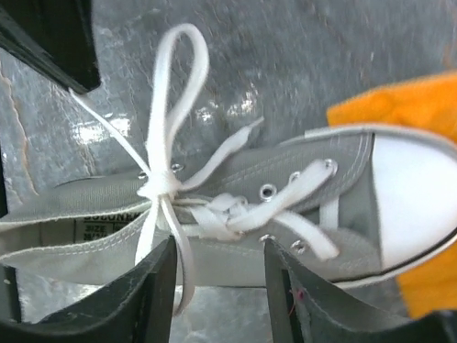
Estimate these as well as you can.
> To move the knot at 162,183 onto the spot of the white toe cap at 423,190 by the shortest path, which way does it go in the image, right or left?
right
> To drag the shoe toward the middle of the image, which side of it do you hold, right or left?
left
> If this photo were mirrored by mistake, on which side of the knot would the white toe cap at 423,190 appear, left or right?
left
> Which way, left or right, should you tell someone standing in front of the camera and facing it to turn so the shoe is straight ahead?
left
